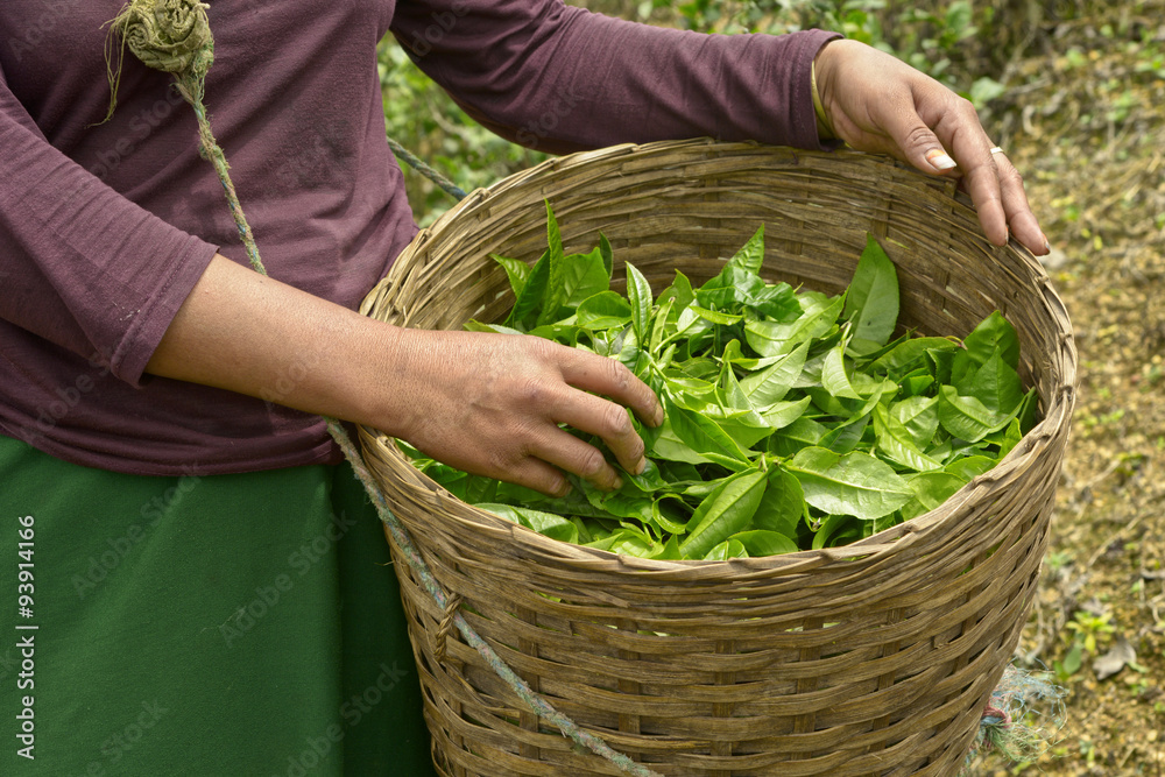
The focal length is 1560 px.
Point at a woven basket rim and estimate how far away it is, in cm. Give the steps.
Position in the image: (755, 563)
Edges: (365, 312), (1064, 435)
Span in the image = √((1064 - 365)² + (435 - 312)²) = 710 px
True span ≈ 44.0 cm
Distance from the camera = focal length × true span / span in the image = 1560 × 44.0 / 710 = 96.7 cm
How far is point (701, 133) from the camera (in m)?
1.361
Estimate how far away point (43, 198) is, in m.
1.002
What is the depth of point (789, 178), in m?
1.353
